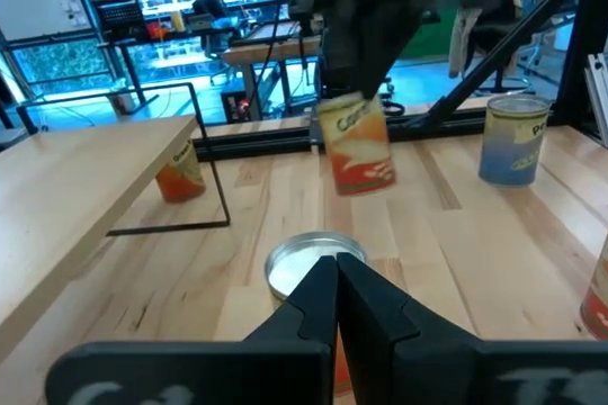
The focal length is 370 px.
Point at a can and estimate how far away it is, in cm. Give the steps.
Position in the image: (517, 111)
Edges: (508, 185), (520, 95)
Size in pixels = sqrt((520 - 508)^2 + (185 - 95)^2) = 91 px
Physical size ≈ 11.1 cm
Distance = focal length * physical size / size in pixels = 370 * 11.1 / 91 = 45.1 cm
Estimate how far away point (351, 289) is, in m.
0.083
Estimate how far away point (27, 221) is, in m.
0.232
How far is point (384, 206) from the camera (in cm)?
46.0
